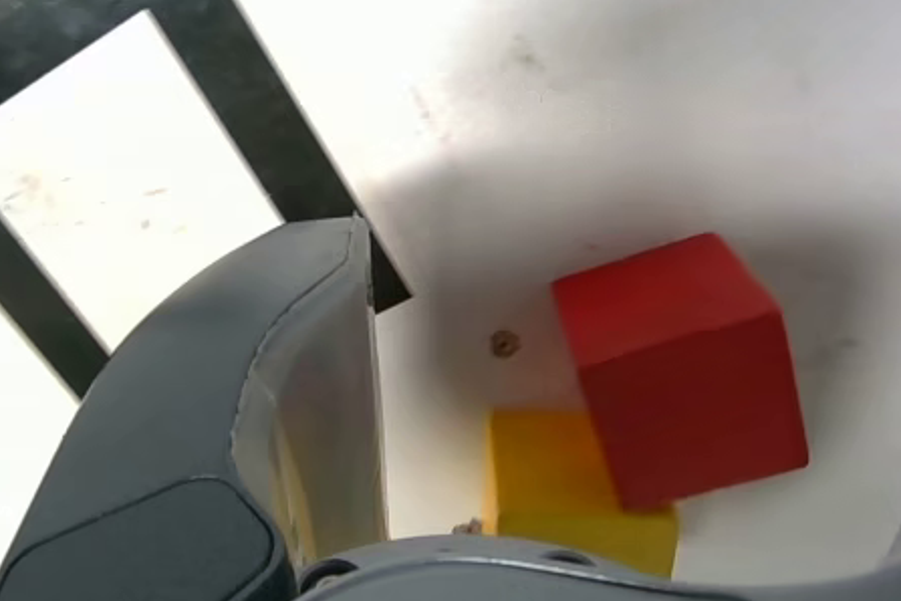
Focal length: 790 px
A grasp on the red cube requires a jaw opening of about 0.04 m.
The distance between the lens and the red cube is 0.15 m.
